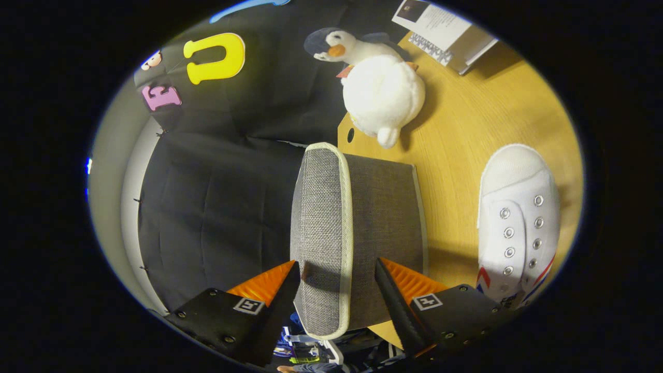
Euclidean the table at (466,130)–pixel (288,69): 59.9cm
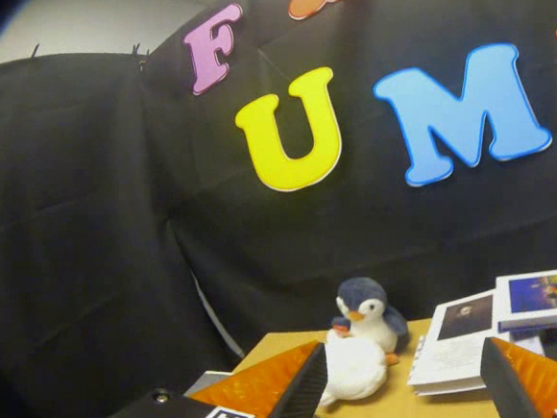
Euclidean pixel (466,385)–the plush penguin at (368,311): 26.3cm
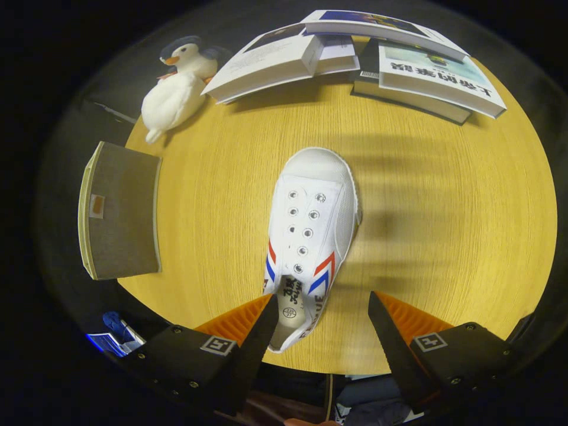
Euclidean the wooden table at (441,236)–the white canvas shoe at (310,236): 15.6cm
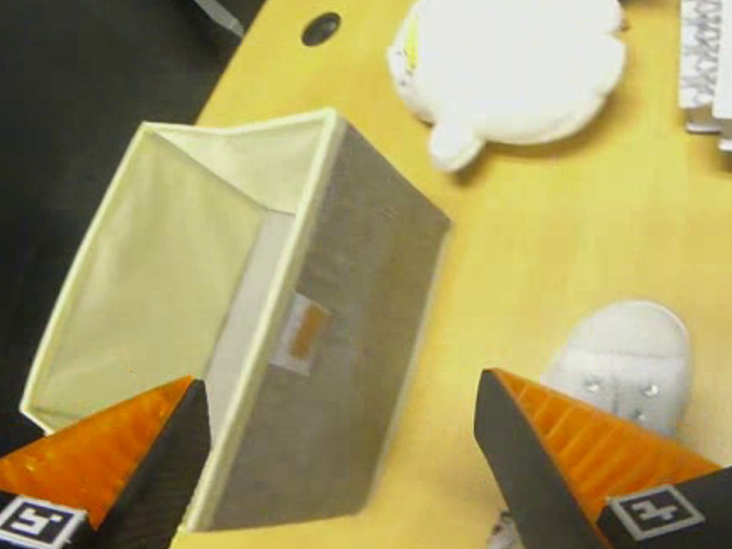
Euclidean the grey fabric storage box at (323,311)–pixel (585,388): 15.4cm
